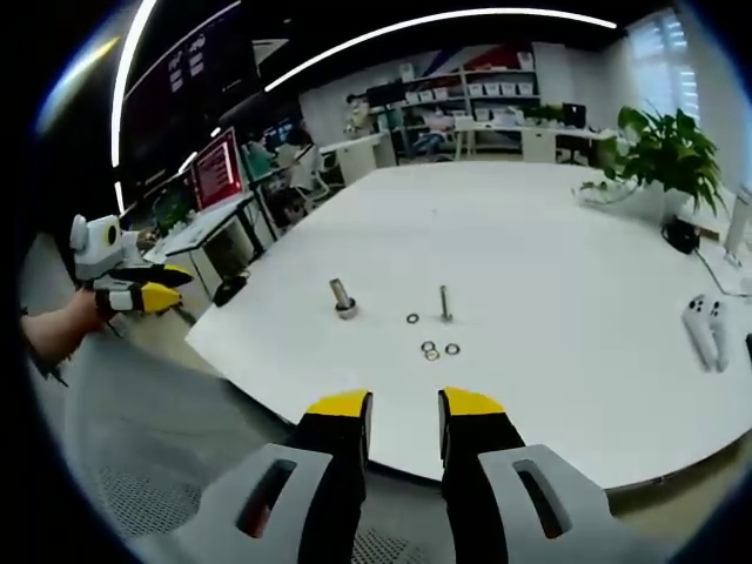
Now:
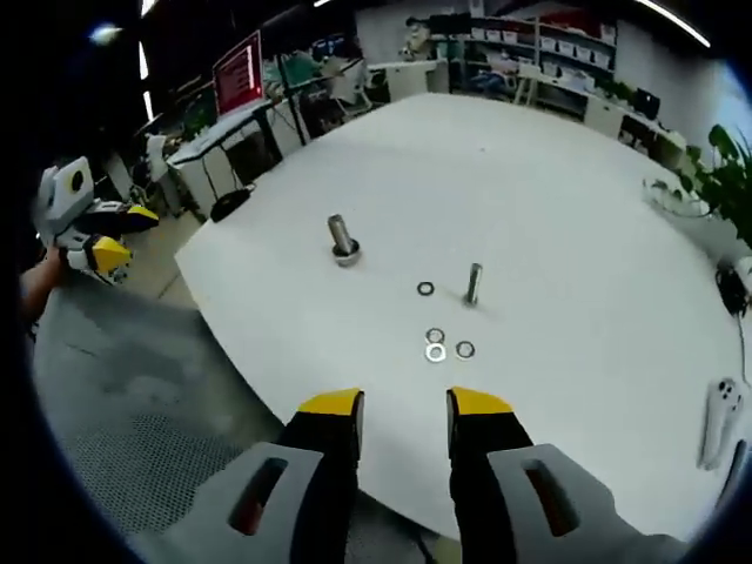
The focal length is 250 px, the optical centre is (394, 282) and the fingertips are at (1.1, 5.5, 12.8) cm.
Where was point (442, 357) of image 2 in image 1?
[436, 358]
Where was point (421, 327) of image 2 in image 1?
[415, 344]
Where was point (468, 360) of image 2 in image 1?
[456, 355]
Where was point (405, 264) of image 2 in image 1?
[393, 306]
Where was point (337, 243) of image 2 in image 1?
[339, 301]
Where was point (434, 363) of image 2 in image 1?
[431, 363]
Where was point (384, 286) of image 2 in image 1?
[379, 325]
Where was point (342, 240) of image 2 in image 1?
[342, 297]
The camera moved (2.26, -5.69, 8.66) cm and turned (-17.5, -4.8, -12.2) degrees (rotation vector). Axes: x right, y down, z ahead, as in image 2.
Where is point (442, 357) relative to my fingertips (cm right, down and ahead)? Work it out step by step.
Match in image 1: (436, 358)
Lens distortion: small
Without the rotation = (436, 358) rotated by (17.5, 4.8, 12.2) degrees = (447, 289)
Disparity in y = 289 − 357 = -68 px
Pixels from centre = 289 − 282 = 7 px
Depth = (focal length × move down − pixels from centre × move ahead) / disparity = (250 × (-5.69) − 7 × 8.66) / (-68) = (-1422.5 − 60.62) / (-68) = -1483.12 / (-68) = 21.8 cm
Right of the camera ≈ 4.3 cm
Down from the camera ≈ 6.9 cm
From the fingertips = (right, down, depth) − fingertips = (4.3, 6.9, 21.8) − (1.1, 5.5, 12.8) = (3.2, 1.4, 9.0) cm
Between the fingers? no
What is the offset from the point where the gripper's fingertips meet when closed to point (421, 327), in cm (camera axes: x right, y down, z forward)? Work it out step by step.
Match in image 1: (415, 344)
Lens distortion: small
Without the rotation = (415, 344) rotated by (17.5, 4.8, 12.2) degrees = (430, 272)
Disparity in y = 272 − 327 = -55 px
Pixels from centre = 272 − 282 = -10 px
Depth = (focal length × move down − pixels from centre × move ahead) / disparity = (250 × (-5.69) − (-10) × 8.66) / (-55) = (-1422.5 − (-86.6)) / (-55) = -1335.9 / (-55) = 24.3 cm
Right of the camera = (x − centre x) × depth / focal length = (421 − 394) × 24.3 / 250 = 2.6 cm
Down from the camera = (y − centre y) × depth / focal length = (327 − 282) × 24.3 / 250 = 4.4 cm
From the fingertips = (right, down, depth) − fingertips = (2.6, 4.4, 24.3) − (1.1, 5.5, 12.8) = (1.5, -1.1, 11.5) cm
Between the fingers? no
